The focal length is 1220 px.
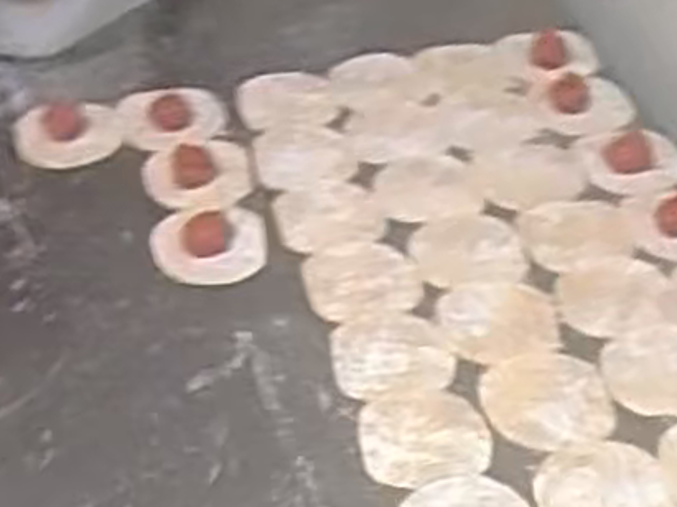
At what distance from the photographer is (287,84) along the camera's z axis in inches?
41.61

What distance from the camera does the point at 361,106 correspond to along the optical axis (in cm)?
103.9

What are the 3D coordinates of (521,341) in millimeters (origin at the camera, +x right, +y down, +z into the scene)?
(122, 60, 826)

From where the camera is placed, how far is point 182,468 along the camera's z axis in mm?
734

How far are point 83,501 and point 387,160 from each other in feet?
1.307

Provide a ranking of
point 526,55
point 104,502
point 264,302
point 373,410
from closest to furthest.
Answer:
point 104,502 → point 373,410 → point 264,302 → point 526,55

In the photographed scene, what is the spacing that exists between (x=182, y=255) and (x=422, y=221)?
7.09 inches

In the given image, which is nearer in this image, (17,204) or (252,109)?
(17,204)

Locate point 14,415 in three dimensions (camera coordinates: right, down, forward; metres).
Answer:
(-0.208, 0.103, 0.765)

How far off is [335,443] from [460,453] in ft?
0.253

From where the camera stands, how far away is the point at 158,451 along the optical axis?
738mm

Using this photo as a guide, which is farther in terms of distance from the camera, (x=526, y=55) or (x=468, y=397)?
(x=526, y=55)

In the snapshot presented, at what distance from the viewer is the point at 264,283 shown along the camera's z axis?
864 millimetres

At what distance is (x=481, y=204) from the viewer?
932 mm

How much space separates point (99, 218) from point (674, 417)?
0.425 m

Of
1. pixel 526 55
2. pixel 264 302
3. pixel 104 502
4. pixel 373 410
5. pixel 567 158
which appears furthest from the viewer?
pixel 526 55

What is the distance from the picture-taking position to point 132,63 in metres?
1.052

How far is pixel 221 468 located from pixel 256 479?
0.93 inches

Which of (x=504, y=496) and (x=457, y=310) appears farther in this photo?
(x=457, y=310)

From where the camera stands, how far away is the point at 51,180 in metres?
0.928

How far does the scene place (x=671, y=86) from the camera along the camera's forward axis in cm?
108.3

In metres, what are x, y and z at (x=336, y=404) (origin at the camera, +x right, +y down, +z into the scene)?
(-0.001, 0.096, 0.777)

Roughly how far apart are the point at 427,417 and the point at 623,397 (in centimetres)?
12.9
